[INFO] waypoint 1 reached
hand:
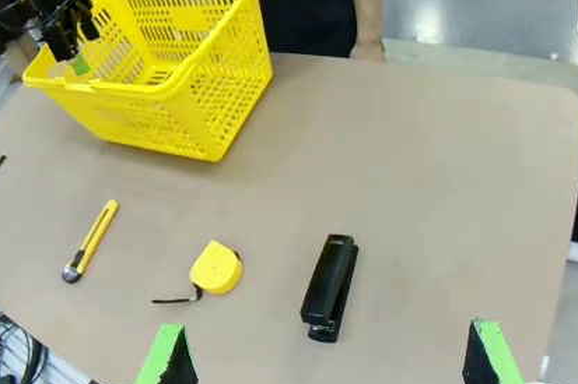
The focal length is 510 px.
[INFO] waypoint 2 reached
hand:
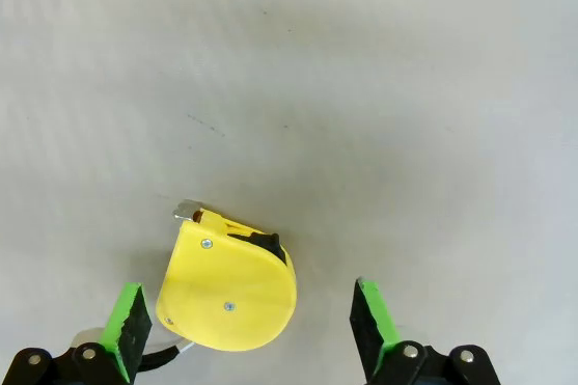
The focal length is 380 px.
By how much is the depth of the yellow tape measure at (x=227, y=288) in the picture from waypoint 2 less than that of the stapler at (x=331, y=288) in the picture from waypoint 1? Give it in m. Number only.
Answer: 0.378
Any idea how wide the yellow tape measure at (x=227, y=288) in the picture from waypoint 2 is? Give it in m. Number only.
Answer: 0.054
